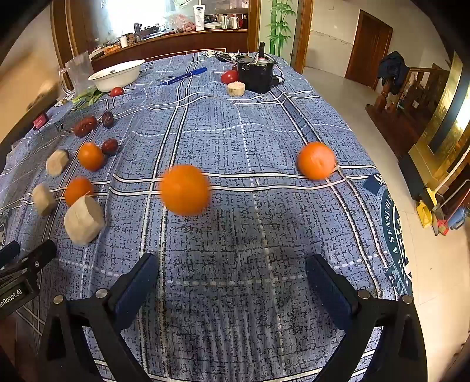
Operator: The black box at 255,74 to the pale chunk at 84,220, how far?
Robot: 28.0 centimetres
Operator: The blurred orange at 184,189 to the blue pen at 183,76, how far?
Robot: 33.0 centimetres
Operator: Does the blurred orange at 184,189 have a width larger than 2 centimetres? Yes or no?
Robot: yes
